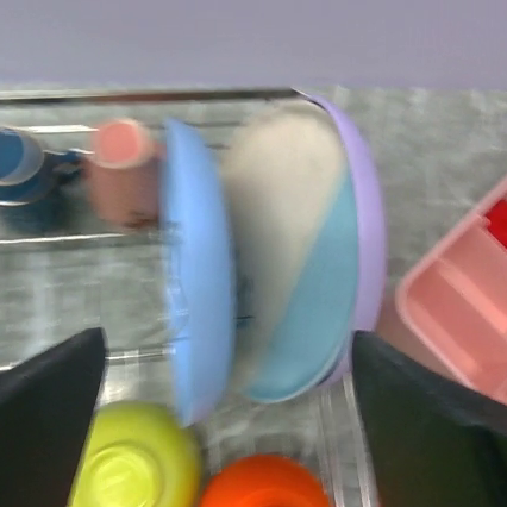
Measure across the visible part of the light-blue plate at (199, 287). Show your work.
Real size ≈ 16.6 cm
Opposite edges: (193, 127), (206, 414)
Size in pixels = √((206 − 193)² + (414 − 127)²) = 287 px
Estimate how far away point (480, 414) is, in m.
0.08
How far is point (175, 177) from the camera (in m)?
0.24
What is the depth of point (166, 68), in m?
0.47
